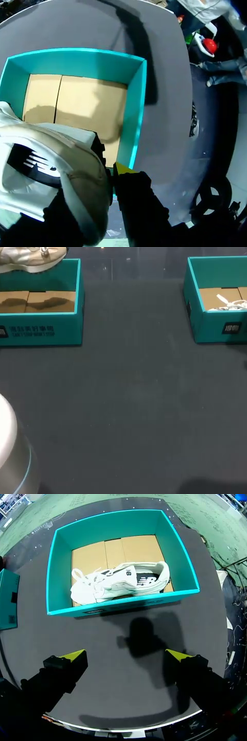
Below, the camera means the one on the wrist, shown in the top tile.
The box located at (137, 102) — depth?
Roughly 22.0 centimeters

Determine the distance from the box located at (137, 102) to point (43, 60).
Roughly 25.8 centimeters

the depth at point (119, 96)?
Roughly 32.6 centimeters

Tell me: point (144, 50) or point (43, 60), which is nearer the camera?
Point (43, 60)

